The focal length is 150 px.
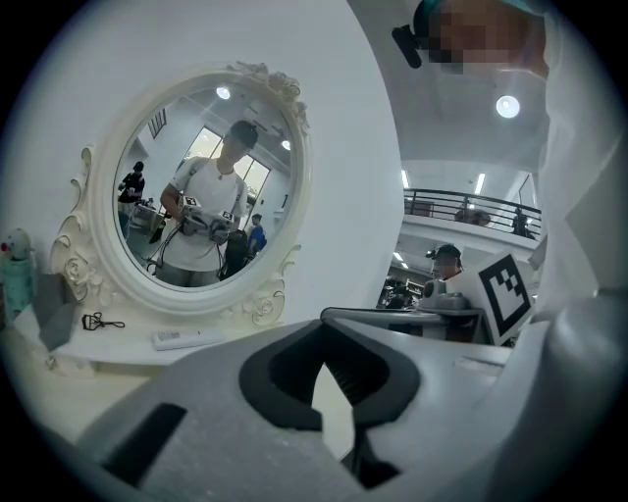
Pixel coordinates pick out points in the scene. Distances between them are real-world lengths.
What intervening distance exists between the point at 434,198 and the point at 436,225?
0.837 metres

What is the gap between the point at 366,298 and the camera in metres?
1.247

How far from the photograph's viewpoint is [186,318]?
0.274 m

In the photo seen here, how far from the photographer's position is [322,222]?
0.577 m

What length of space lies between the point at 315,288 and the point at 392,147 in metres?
1.257

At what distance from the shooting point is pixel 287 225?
44.6 cm

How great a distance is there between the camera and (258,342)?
0.074 metres

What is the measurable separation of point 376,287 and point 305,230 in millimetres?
1171

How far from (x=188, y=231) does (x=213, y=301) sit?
187 millimetres

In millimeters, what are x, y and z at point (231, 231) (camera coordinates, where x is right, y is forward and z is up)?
(-246, 378, 46)

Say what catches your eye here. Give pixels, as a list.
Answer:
- curler (97, 321)

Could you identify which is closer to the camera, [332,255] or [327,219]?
[327,219]

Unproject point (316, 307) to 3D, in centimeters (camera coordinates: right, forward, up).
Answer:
(-1.4, 69.3, -28.8)

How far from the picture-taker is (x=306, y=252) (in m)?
0.551

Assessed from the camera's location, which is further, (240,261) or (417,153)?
(417,153)

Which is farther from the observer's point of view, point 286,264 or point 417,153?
point 417,153

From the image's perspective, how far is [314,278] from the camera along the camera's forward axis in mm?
629

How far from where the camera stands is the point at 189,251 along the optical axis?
12.14 inches
